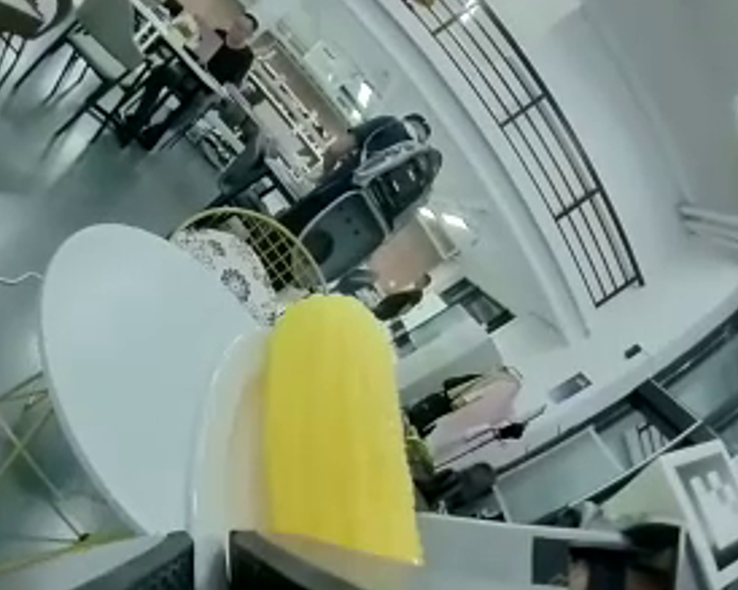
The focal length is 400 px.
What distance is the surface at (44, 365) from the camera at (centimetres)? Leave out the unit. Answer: 24
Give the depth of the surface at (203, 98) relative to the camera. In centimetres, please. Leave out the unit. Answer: 280
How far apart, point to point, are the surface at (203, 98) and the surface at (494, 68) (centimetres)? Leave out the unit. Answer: 352
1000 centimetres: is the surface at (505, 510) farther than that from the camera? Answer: No.
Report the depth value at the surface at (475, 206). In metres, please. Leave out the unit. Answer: 5.48
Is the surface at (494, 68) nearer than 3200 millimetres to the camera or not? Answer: No.
